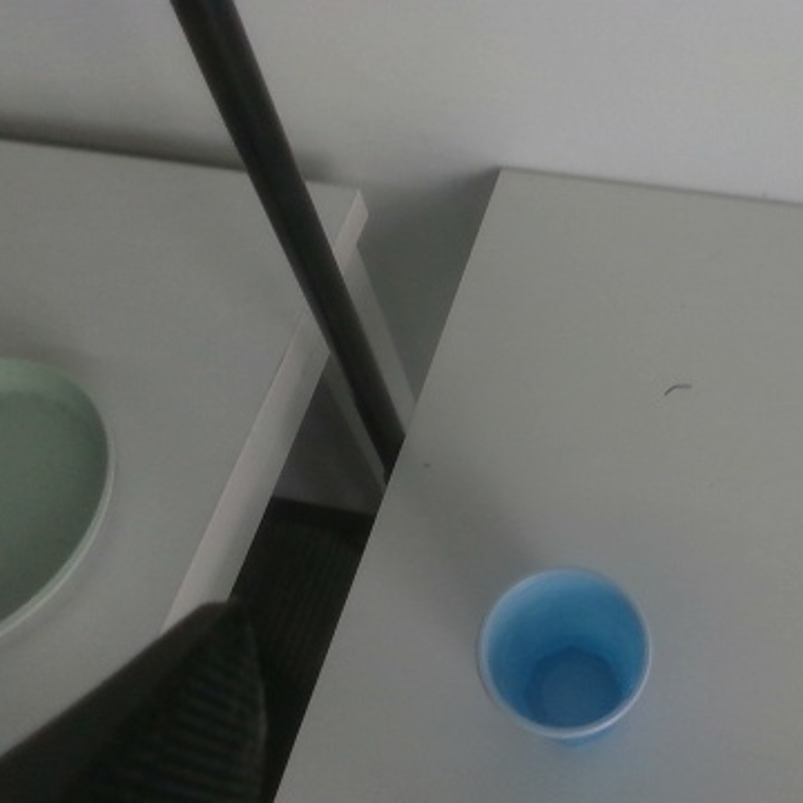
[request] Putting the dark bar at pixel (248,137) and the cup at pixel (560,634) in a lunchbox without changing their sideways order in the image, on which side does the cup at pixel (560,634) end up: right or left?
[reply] right
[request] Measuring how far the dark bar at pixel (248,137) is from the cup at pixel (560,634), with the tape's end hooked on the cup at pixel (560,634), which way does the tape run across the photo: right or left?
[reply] left
